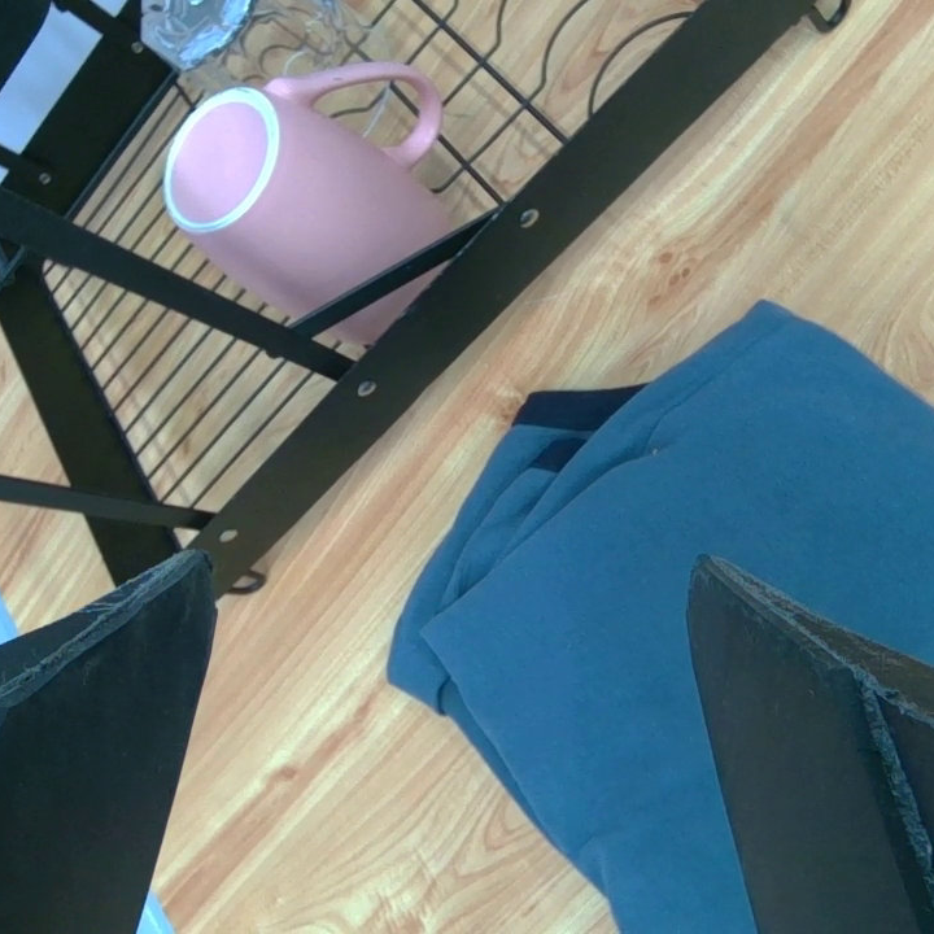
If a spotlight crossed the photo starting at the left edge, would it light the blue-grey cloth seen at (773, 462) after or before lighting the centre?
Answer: after
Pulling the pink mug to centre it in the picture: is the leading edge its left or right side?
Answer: right
